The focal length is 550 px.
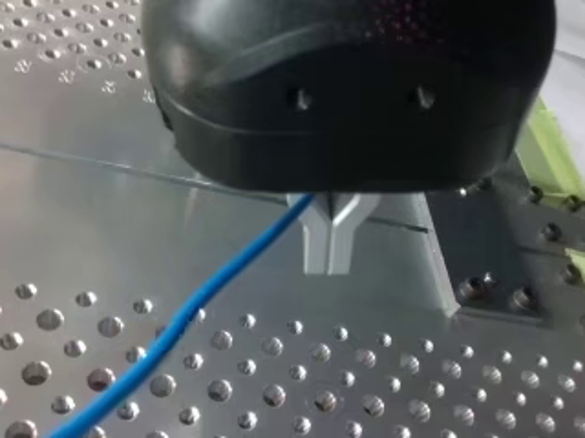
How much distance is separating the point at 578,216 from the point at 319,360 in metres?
0.218

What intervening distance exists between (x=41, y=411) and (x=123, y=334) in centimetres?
3.6

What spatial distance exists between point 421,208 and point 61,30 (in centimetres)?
21.3

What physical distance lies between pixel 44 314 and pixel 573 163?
34.8 centimetres

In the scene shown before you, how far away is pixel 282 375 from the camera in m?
0.206

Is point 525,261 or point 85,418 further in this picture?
point 525,261

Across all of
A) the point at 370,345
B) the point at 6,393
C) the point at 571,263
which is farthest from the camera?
the point at 571,263

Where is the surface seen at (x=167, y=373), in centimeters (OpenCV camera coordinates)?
(-4.4, 5.4, 19.2)

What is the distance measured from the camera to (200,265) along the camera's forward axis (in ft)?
0.742

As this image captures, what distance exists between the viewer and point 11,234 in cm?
20.7

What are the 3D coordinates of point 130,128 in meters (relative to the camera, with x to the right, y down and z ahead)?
(-0.077, -0.043, 0.265)

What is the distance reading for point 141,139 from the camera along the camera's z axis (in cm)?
26.3

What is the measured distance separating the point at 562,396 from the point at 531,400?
0.059 ft

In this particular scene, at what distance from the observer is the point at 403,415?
0.697ft

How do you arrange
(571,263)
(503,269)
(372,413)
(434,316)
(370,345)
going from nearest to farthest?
(372,413)
(370,345)
(434,316)
(503,269)
(571,263)

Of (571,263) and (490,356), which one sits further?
(571,263)

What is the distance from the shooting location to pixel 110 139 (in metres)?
0.255

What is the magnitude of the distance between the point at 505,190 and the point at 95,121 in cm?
23.5

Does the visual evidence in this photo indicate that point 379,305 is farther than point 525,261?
No

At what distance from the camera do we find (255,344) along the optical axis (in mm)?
210

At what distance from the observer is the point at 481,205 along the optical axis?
31.3 cm

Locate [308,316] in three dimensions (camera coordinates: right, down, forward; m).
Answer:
(0.006, 0.040, 0.228)

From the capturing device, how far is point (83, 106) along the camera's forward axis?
0.865 ft
